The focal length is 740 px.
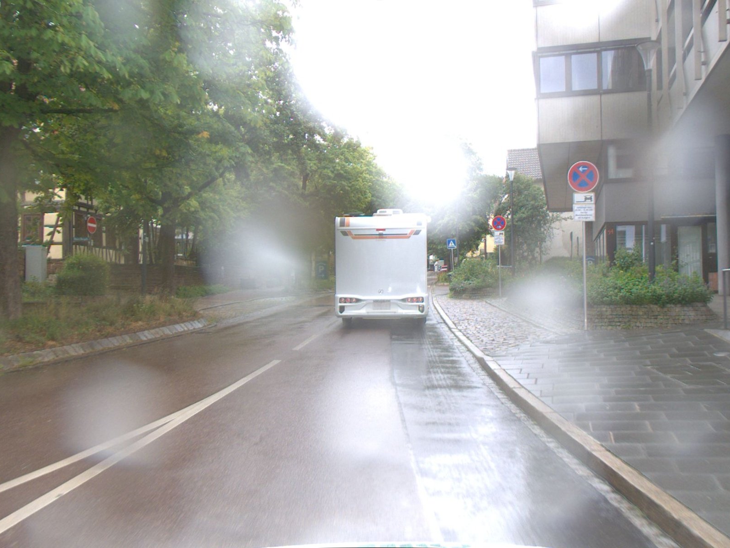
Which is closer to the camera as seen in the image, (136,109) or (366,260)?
(136,109)

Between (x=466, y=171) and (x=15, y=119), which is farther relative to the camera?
(x=466, y=171)

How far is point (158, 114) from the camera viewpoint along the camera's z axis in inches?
645

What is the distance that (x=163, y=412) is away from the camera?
754cm

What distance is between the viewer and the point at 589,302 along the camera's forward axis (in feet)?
50.1

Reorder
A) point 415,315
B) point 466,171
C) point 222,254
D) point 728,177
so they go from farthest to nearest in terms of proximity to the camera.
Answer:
1. point 466,171
2. point 222,254
3. point 728,177
4. point 415,315

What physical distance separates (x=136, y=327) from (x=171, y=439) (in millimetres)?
9967

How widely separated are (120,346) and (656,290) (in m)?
10.5

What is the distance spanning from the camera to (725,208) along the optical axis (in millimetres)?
21691

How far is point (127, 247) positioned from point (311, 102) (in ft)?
63.4

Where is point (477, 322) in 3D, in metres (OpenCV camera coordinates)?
(2.73, 1.12, 17.78)

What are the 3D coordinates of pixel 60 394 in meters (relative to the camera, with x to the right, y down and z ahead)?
(-3.59, 1.36, 8.76)

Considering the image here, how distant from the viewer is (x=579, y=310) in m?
15.6

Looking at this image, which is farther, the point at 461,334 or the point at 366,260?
the point at 366,260

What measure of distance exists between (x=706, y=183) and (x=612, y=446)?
79.5ft

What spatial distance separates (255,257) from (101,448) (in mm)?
47241

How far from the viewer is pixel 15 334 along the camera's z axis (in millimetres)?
12769

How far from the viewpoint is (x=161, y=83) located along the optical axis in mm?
12054

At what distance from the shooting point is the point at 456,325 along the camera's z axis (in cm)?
1789

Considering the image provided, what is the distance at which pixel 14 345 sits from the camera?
12298 mm

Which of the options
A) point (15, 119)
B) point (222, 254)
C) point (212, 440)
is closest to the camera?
point (212, 440)

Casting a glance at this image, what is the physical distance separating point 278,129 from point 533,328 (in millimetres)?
9971

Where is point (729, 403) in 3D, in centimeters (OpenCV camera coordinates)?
(354, 119, 711)
